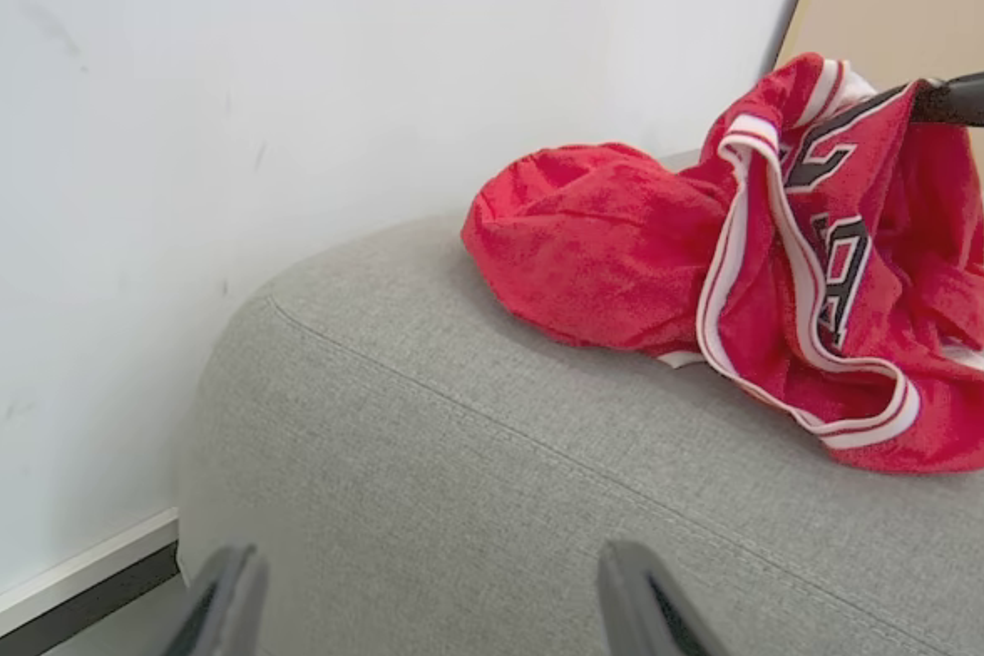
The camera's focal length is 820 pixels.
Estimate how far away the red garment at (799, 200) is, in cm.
36.4
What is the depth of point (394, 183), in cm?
74.5
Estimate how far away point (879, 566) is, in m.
0.339
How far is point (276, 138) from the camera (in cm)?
60.3
